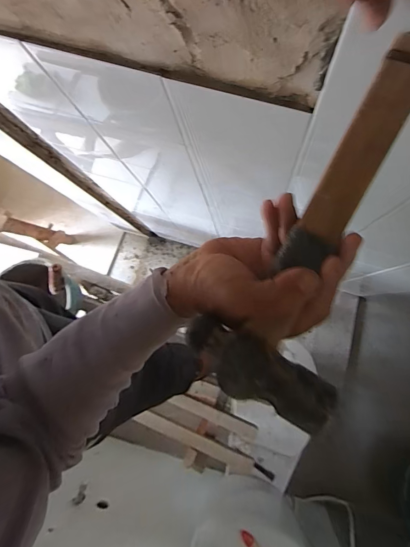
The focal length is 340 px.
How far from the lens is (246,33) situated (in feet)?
0.951

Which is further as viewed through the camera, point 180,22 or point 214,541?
point 214,541

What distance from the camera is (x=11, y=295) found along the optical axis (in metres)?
0.498

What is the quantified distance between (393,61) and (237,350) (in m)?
0.244

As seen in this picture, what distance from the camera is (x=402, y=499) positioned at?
166.0cm

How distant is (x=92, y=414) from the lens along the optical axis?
1.161ft

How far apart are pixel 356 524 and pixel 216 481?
62.0cm

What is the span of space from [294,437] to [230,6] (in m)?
1.567

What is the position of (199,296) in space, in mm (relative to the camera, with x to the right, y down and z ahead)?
(0, 10, 271)

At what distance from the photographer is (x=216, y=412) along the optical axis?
1228 mm

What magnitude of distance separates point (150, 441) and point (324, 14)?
1921 mm

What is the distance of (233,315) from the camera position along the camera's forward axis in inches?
10.04

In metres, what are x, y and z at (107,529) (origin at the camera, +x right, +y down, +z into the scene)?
(-0.279, 0.758, 1.431)

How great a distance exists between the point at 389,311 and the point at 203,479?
46.36 inches

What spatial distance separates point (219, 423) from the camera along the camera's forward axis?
3.972 feet

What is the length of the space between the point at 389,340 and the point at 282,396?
179.6 cm

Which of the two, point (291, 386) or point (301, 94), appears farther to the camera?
point (301, 94)

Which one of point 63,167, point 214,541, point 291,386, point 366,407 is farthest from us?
point 366,407

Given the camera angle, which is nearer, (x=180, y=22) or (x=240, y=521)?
(x=180, y=22)

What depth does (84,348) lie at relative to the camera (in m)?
0.345

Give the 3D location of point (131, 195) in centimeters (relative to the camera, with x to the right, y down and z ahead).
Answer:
(-39.4, -48.2, 196.0)

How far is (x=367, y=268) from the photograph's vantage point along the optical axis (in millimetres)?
1133

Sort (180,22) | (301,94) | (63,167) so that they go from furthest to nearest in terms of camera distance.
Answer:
1. (63,167)
2. (301,94)
3. (180,22)
